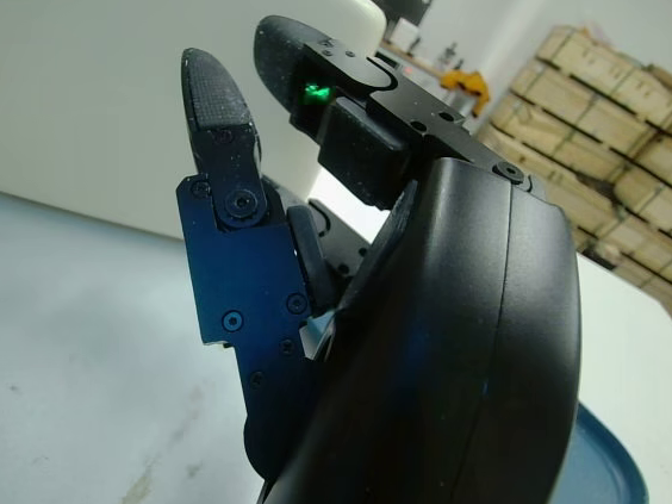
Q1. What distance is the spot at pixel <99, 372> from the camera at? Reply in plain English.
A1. The camera is 8.2 inches from the spot at pixel <99, 372>.

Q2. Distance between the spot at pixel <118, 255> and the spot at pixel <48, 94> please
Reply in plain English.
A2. I'd say 4.6 inches.

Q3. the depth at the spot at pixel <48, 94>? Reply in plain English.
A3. 8.5 inches.

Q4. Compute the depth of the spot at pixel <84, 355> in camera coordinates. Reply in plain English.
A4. About 8.3 inches.

